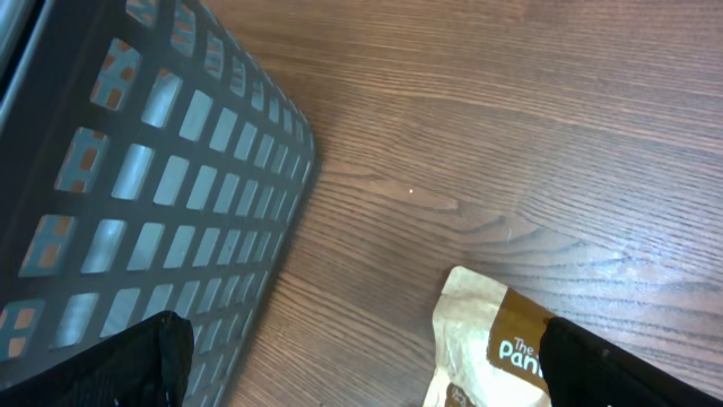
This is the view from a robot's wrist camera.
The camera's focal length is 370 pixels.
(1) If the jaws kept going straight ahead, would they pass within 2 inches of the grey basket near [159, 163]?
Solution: No.
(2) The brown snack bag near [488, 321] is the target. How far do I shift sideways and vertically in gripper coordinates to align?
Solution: The gripper should go 9.1 centimeters to the right and 11.8 centimeters down.
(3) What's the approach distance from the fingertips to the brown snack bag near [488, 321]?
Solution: Estimated 12.7 centimeters.
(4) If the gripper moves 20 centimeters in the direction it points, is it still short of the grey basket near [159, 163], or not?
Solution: No.
